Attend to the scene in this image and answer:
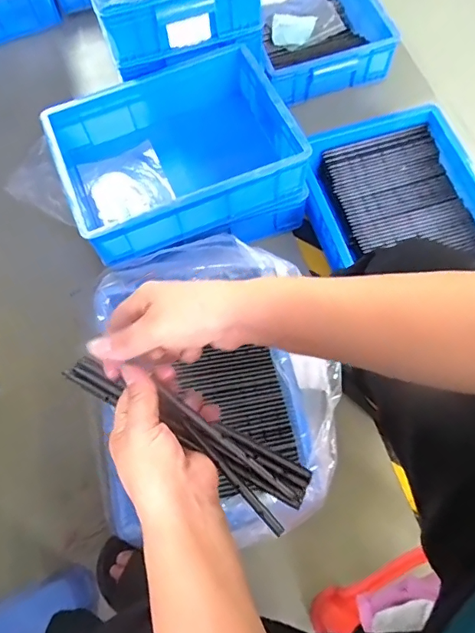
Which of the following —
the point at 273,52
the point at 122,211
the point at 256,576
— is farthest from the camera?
the point at 273,52

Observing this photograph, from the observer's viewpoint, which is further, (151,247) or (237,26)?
(237,26)

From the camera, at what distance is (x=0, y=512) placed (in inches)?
32.96

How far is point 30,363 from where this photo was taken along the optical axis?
0.93 m

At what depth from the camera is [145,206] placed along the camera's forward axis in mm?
891

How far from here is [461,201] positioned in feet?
3.15

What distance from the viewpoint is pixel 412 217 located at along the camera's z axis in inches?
36.88

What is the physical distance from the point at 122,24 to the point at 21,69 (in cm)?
60.4

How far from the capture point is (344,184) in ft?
3.19

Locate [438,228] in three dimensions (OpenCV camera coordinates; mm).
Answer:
(393, -172, 926)

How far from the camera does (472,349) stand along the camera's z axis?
1.094 feet

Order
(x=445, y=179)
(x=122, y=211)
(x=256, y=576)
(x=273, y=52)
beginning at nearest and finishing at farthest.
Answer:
1. (x=256, y=576)
2. (x=122, y=211)
3. (x=445, y=179)
4. (x=273, y=52)

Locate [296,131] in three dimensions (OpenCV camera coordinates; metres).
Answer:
(0.103, -0.320, 0.818)

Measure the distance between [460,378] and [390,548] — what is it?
1.796 ft

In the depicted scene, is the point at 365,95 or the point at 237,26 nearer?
the point at 237,26

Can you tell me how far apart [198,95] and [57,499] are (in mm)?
822

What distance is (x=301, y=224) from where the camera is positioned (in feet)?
3.28

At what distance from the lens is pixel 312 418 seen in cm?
72.7

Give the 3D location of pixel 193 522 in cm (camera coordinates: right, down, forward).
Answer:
(-3.0, 14.2, 32.6)

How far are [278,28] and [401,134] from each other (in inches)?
18.95

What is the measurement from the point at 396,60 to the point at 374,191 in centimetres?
48.0

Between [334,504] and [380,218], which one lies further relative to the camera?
[380,218]

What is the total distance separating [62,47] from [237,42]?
1.985ft
